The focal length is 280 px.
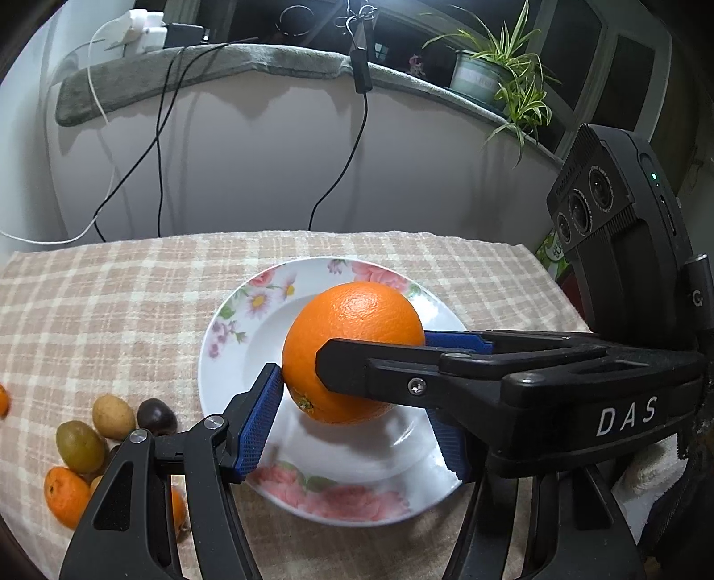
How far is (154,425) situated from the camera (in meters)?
0.11

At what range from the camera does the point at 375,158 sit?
1.304ft

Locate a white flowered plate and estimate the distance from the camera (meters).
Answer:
(250,312), 0.165 meters

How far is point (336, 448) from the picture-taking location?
0.14m

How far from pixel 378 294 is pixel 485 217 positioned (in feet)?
1.87

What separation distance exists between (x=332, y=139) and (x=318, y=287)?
0.892ft

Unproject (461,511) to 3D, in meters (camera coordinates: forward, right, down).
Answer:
(0.121, 0.068, 0.134)

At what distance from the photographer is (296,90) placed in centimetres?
28.2

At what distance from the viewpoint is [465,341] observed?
5.21 inches

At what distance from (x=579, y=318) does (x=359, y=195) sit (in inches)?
16.49

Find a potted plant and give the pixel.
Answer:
[487, 76]

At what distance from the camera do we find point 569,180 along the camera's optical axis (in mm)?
91

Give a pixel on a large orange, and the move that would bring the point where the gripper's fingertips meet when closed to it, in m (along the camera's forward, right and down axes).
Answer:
(352, 316), offset (-0.024, 0.001, -0.027)

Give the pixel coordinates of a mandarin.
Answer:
(67, 495)

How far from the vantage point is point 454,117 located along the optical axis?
362 millimetres

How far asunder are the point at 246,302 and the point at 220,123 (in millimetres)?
286

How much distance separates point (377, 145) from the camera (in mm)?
381

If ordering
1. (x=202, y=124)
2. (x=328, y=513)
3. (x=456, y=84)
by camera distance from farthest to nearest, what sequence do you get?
(x=456, y=84)
(x=202, y=124)
(x=328, y=513)

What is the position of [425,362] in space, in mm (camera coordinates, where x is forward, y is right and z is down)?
(74, 21, 19)

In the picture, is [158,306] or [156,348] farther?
[158,306]

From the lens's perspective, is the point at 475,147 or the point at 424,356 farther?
the point at 475,147
